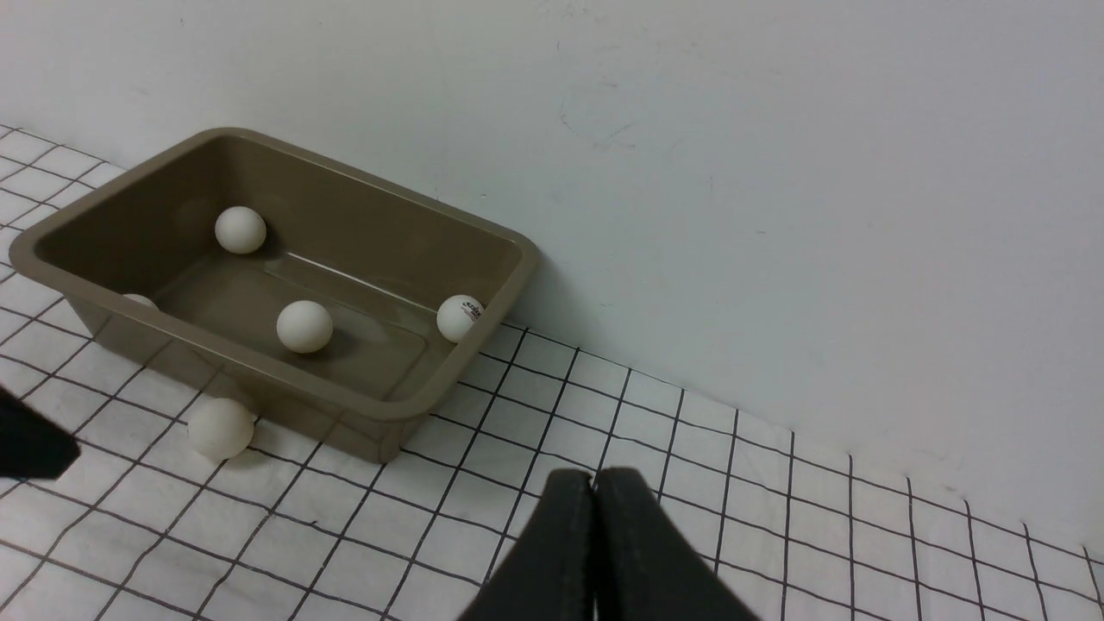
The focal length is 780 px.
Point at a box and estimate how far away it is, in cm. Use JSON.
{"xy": [285, 366], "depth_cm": 48.1}
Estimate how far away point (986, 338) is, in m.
0.546
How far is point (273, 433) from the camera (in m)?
0.551
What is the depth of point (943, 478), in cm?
63.4
